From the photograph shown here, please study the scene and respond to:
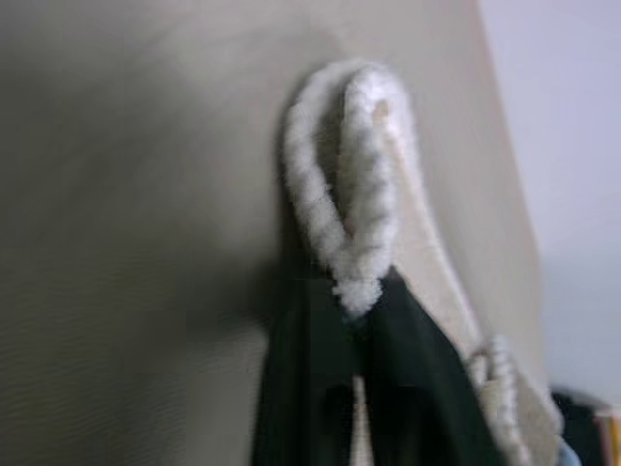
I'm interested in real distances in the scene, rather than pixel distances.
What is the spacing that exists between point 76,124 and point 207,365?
0.174ft

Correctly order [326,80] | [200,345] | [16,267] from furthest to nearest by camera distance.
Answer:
1. [326,80]
2. [200,345]
3. [16,267]

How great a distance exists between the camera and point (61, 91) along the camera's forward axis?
0.07m

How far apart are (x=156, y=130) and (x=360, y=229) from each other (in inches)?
1.85

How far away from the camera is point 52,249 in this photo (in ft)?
0.21

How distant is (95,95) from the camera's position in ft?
0.23

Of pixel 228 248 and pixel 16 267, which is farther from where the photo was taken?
pixel 228 248

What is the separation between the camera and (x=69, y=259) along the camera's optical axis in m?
0.07

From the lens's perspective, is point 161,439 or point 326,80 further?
point 326,80

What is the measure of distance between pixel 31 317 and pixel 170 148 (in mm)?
40

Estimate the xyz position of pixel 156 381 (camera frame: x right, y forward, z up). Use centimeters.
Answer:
(-3.0, 7.3, -2.8)

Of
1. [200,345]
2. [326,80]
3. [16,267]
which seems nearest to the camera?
[16,267]

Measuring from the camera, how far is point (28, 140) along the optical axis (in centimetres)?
6.2

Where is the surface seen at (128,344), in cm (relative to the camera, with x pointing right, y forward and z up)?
(-3.4, 7.1, -2.0)

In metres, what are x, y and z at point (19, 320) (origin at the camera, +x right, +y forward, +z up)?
(-0.046, 0.060, -0.014)

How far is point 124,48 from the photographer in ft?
0.25

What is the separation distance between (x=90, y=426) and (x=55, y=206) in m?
0.04

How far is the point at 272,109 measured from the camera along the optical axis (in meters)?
0.10

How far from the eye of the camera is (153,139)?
0.254 feet

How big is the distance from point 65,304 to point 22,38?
45 millimetres

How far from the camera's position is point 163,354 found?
0.245 feet

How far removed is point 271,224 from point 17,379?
5.9 cm
